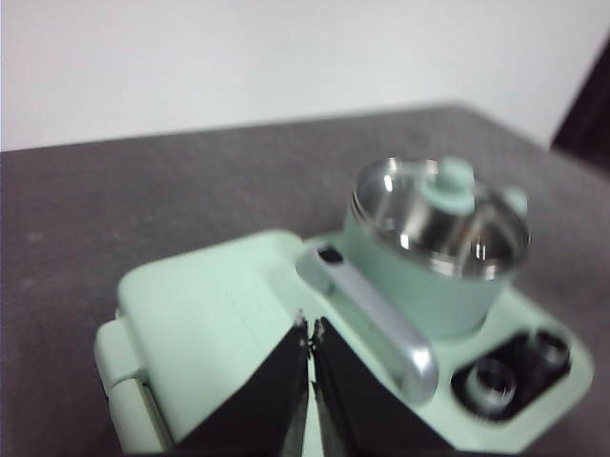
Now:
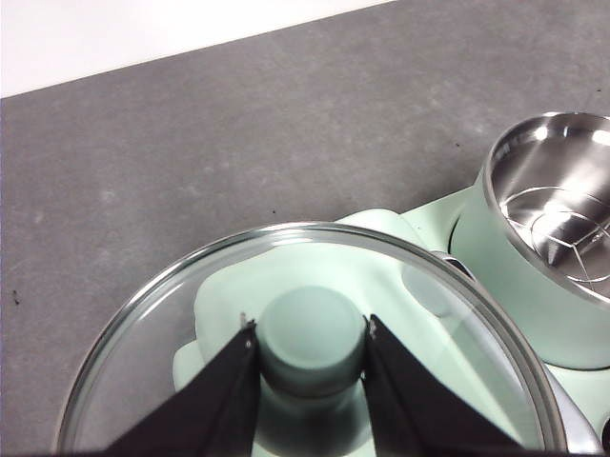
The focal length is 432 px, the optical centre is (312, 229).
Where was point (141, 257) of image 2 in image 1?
[62, 285]
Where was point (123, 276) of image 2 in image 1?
[43, 299]
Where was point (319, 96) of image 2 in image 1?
[234, 175]
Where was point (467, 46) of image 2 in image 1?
[352, 150]
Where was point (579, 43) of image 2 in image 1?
[433, 153]
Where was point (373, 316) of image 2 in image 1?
moved
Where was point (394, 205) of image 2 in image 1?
hidden
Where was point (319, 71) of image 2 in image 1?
[235, 159]
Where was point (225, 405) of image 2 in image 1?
on the gripper
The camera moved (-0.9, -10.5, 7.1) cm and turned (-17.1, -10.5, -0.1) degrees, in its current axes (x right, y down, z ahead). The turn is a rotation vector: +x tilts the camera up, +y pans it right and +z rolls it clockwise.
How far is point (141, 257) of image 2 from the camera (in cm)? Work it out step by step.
In image 1: (62, 285)
Lens distortion: small
Corrected for the turn = (62, 285) rotated by (17.1, 10.5, 0.1) degrees = (158, 155)
Disparity in y = 155 - 257 = -102 px
Pixels from centre = 155 - 229 = -74 px
Depth = (focal length * move down - pixels from centre * move ahead) / disparity = (432 * (-10.5) - (-74) * 7.1) / (-102) = (-4536 - (-525.4)) / (-102) = -4010.6 / (-102) = 39.3 cm
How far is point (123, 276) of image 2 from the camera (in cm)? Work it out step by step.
In image 1: (43, 299)
Lens distortion: small
Corrected for the turn = (43, 299) rotated by (17.1, 10.5, 0.1) degrees = (143, 168)
Disparity in y = 168 - 276 = -108 px
Pixels from centre = 168 - 229 = -61 px
Depth = (focal length * move down - pixels from centre * move ahead) / disparity = (432 * (-10.5) - (-61) * 7.1) / (-108) = (-4536 - (-433.1)) / (-108) = -4102.9 / (-108) = 38.0 cm
